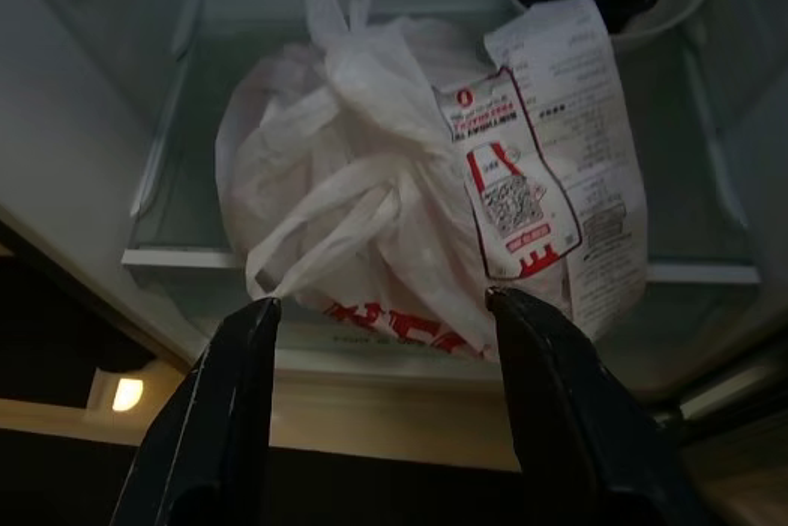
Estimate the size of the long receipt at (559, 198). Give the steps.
Real span ~ 17.9 cm
Edge pixels: (511, 23), (597, 333)
Span in the image = sqrt((597 - 511)**2 + (333 - 23)**2) = 322 px
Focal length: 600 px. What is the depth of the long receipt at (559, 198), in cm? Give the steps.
Distance = focal length * real span / span in the image = 600 * 17.9 / 322 = 33.4 cm
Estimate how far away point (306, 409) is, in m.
0.696
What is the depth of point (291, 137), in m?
0.290
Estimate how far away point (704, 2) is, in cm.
47.3
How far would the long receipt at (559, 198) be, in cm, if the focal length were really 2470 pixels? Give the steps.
Distance = focal length * real span / span in the image = 2470 * 17.9 / 322 = 137.3 cm
